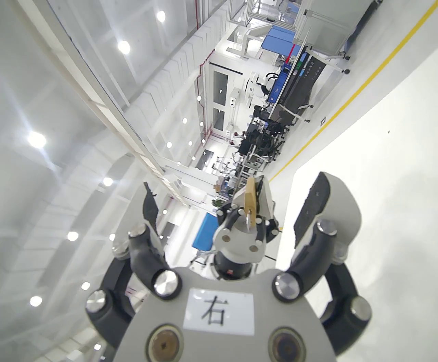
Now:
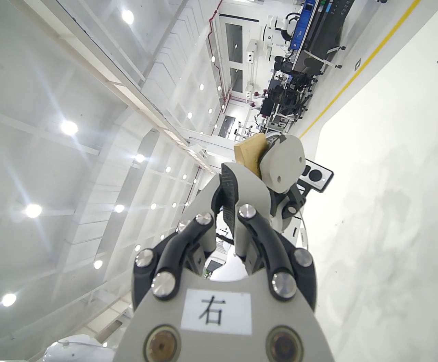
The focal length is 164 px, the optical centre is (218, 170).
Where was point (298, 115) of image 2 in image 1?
[272, 157]
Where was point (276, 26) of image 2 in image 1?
[257, 81]
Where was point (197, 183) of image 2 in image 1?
[167, 215]
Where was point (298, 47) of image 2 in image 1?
[275, 101]
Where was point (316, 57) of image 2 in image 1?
[289, 110]
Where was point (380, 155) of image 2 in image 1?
hidden
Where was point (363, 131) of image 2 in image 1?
hidden
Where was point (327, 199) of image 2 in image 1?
hidden
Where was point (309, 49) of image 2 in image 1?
[283, 104]
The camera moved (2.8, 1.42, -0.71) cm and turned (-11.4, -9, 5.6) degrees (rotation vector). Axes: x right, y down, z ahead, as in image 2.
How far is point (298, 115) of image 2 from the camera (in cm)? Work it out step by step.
Match in image 1: (272, 157)
Lens distortion: small
Without the rotation = (272, 157) rotated by (11.4, 9, -5.6) degrees = (302, 114)
Shift in x = 302 - 298 = 4 px, too small to triangulate
Depth by eye ≈ 416.7 cm
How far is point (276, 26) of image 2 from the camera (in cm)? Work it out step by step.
Match in image 1: (257, 81)
Lens distortion: too large to triangulate
Depth by eye ≈ 321.9 cm
